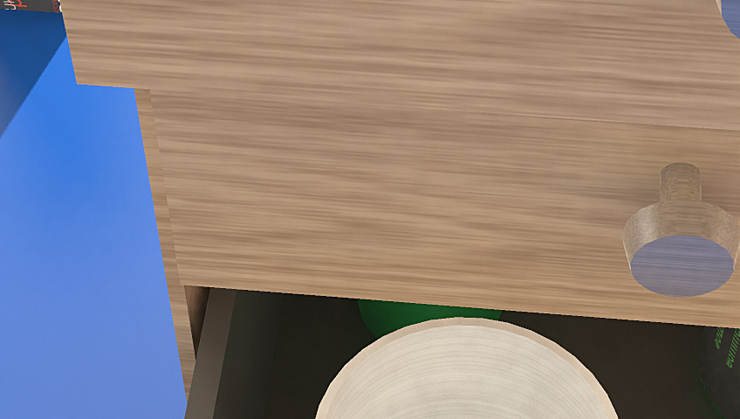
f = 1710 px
Operator: At what distance from the camera does pixel (352, 194) appear in centimetres?
Robot: Approximately 43.6 cm.
Operator: Need depth of pixel (662, 300) from the camera. (in centimetres)
Robot: Approximately 45.7 cm.
Operator: Say which is more distant from the camera: pixel (320, 302) or pixel (366, 368).
Robot: Pixel (320, 302).
Operator: How far away from the viewer does pixel (314, 169) sit in centimetres?
Robot: Approximately 43.0 cm.
Operator: If you stretched a string from pixel (662, 300) straight to pixel (626, 328), how long would it be in centimetres?
Robot: Approximately 16.8 cm.
Operator: What's the distance from my viewpoint to pixel (626, 328) in centimetres?
Robot: Approximately 62.3 cm.
Operator: how far away is pixel (565, 187) from the camera in this shot
(in centimetres)
Robot: Approximately 42.5 cm.
